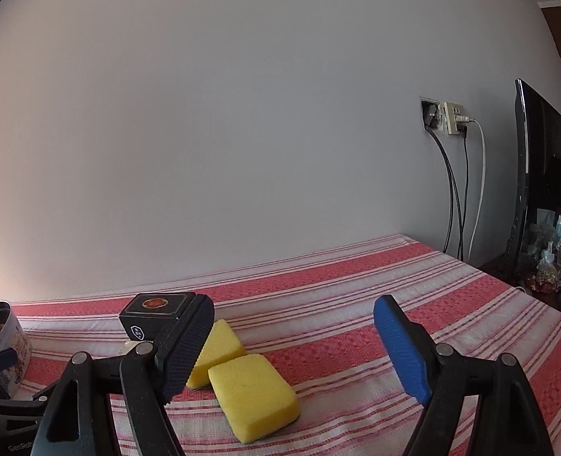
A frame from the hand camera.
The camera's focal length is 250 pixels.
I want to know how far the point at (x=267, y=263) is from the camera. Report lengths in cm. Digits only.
44.7
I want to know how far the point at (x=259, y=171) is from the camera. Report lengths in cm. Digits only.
41.1
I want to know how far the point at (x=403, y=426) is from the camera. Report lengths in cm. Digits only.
12.3
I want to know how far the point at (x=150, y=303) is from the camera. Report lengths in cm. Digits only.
25.5
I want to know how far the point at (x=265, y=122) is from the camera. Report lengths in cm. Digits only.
39.2
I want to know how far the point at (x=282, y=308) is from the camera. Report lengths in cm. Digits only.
30.8
